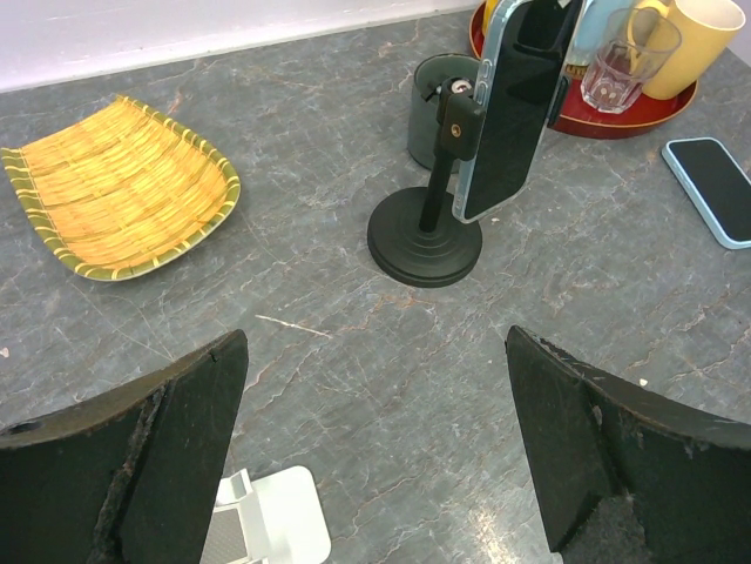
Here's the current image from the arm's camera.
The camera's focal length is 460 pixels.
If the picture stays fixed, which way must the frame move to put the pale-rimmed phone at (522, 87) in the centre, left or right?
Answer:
Right.
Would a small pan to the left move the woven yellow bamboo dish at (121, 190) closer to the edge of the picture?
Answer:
No.
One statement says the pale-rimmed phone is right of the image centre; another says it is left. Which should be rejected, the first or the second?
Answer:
The second.
